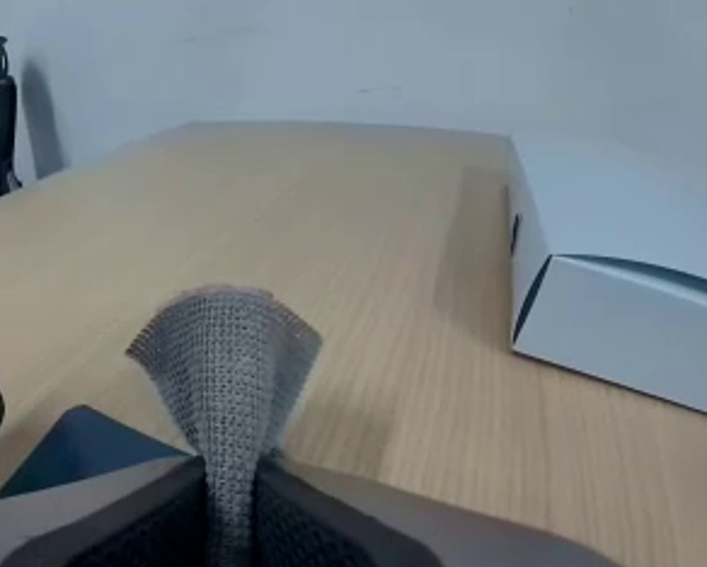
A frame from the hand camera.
- As seen in the photo, which lies farther from the camera: the spot at pixel column 558, row 173 or the spot at pixel column 422, row 490?
A: the spot at pixel column 558, row 173 B: the spot at pixel column 422, row 490
- A
- What's the depth to the spot at pixel column 238, row 170?
A: 29.6 centimeters B: 73.8 centimeters C: 46.8 centimeters
- C
- Of the spot at pixel column 47, row 514 and the spot at pixel column 458, row 500, which has the smaller depth?
A: the spot at pixel column 47, row 514 B: the spot at pixel column 458, row 500
- A
